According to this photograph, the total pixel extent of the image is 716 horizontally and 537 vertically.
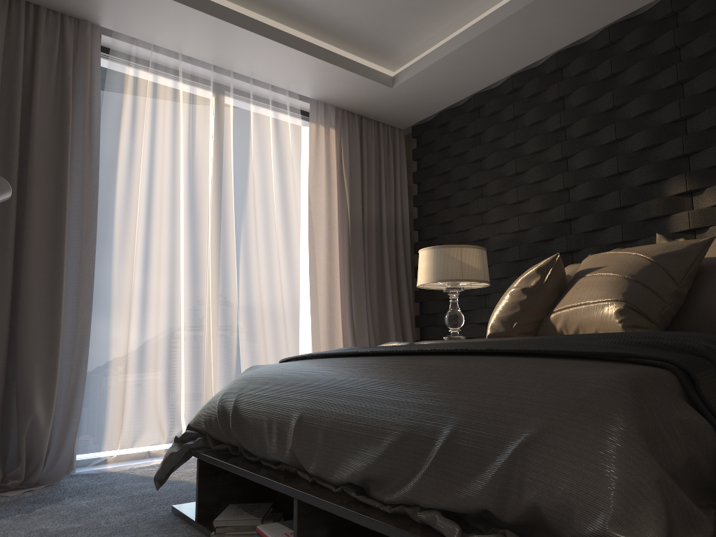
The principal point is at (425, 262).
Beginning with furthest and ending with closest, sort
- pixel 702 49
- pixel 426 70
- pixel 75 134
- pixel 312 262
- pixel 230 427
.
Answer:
pixel 312 262, pixel 426 70, pixel 75 134, pixel 702 49, pixel 230 427

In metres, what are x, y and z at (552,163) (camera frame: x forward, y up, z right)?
(3.94, 0.64, 0.81)

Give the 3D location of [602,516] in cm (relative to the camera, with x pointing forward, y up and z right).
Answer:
(88, -36, 25)

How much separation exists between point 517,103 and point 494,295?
133 cm

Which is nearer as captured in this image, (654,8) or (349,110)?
(654,8)

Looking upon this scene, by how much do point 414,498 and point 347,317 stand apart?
334cm

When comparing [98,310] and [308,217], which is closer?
[98,310]

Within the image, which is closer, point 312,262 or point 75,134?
point 75,134

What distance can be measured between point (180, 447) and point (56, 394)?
4.25 ft

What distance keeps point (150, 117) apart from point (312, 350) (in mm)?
1867

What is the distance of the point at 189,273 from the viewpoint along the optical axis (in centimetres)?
385

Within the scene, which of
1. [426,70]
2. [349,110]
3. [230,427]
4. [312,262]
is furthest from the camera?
[349,110]

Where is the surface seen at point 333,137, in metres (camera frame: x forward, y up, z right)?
(4.72, 0.96, -0.70)

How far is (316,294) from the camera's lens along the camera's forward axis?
446 centimetres

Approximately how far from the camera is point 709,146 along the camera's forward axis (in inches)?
123

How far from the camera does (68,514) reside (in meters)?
2.40

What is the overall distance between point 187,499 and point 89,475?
93cm

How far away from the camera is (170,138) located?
3.82 meters

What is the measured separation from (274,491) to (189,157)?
241cm

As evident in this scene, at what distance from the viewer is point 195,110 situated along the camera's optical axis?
3.93 metres

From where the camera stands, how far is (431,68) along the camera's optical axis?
4160mm

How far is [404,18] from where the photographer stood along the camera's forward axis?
387 centimetres

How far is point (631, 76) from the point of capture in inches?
138
